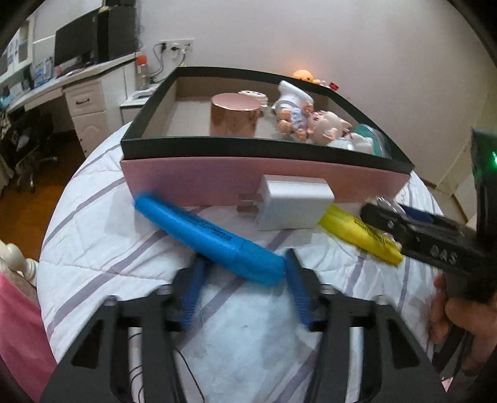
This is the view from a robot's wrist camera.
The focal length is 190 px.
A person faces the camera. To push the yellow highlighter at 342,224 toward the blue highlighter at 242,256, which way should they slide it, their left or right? right
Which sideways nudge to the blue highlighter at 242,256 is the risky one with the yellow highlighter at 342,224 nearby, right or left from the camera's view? right
